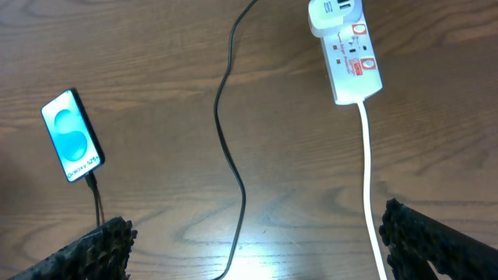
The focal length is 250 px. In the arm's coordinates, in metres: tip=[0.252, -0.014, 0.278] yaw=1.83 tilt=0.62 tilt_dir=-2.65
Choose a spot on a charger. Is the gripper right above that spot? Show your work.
Charger: pixel (222, 140)
Going straight down, the gripper lands at: (279, 194)
Offset right in the image: about -0.088 m
Offset up in the image: about 0.083 m
Image right, in the arm's axes = (cos(yaw), sin(yaw)) = (cos(1.83), sin(1.83)) = (-0.256, 0.967)
Image up, in the arm's axes = (-sin(yaw), cos(yaw)) = (-0.967, -0.256)
Move = offset right * image right + offset up * image up = -0.088 * (-0.256, 0.967) + 0.083 * (-0.967, -0.256) = (-0.058, -0.106) m
New position = tip + move = (0.252, -0.014) + (-0.058, -0.106) = (0.194, -0.120) m
Length of the move = sqrt((-0.058)^2 + (-0.106)^2) = 0.121 m
Lined up (within 0.02 m)? 0.121 >= 0.02, so no
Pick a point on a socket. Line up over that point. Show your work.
Socket: pixel (352, 50)
Going straight down, the gripper lands at: (279, 194)
Offset right in the image: about 0.108 m
Offset up in the image: about 0.203 m
Image right, in the arm's axes = (cos(yaw), sin(yaw)) = (cos(1.83), sin(1.83)) = (-0.256, 0.967)
Image up, in the arm's axes = (-sin(yaw), cos(yaw)) = (-0.967, -0.256)
Move = offset right * image right + offset up * image up = 0.108 * (-0.256, 0.967) + 0.203 * (-0.967, -0.256) = (-0.224, 0.052) m
New position = tip + move = (0.252, -0.014) + (-0.224, 0.052) = (0.028, 0.038) m
Length of the move = sqrt((-0.224)^2 + 0.052^2) = 0.230 m
Already lined up (within 0.02 m)? 0.230 >= 0.02, so no
